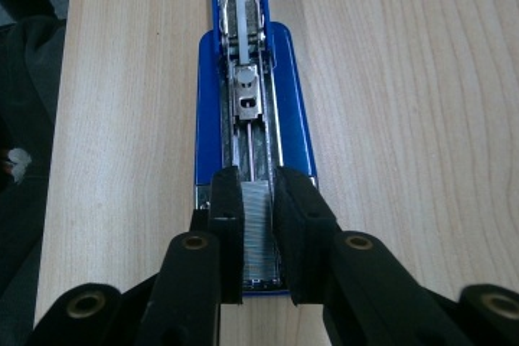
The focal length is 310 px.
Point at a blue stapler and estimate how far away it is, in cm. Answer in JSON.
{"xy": [253, 131], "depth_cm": 13.1}
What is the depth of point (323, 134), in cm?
15.5
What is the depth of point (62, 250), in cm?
15.7
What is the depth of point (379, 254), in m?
0.066
